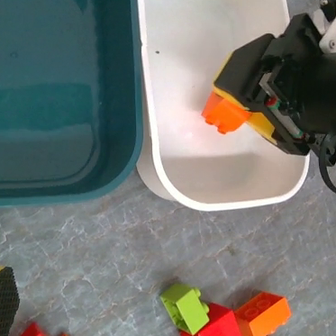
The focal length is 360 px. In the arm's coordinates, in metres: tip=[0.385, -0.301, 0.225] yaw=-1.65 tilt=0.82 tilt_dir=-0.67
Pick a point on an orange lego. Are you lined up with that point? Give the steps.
Orange lego: at (224, 112)
Going straight down, the gripper lands at: (42, 247)
Gap right in the picture ≈ 0.143 m
Gap up in the picture ≈ 0.116 m
Picture right, in the arm's axes = (cos(yaw), sin(yaw)) = (cos(-1.65), sin(-1.65)) = (-0.079, -0.997)
Picture up, in the arm's axes = (-sin(yaw), cos(yaw)) = (0.997, -0.079)
Move = gap right × picture right + gap up × picture up = 0.143 × (-0.079, -0.997) + 0.116 × (0.997, -0.079) = (0.104, -0.152) m
New position = tip + move = (0.385, -0.301) + (0.104, -0.152) = (0.489, -0.453) m
Length of the move = √(0.104² + (-0.152)²) = 0.184 m
Lined up (within 0.02 m)? 0.184 ≥ 0.02, so no
